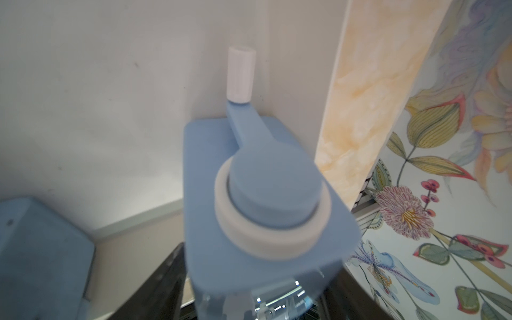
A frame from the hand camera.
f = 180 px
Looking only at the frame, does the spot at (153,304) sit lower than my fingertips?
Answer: Yes.
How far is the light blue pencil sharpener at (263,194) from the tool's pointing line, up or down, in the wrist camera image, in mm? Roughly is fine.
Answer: Around 59 mm up, I think.
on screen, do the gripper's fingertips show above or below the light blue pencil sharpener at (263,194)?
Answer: The gripper's fingertips appear below the light blue pencil sharpener at (263,194) in the camera image.
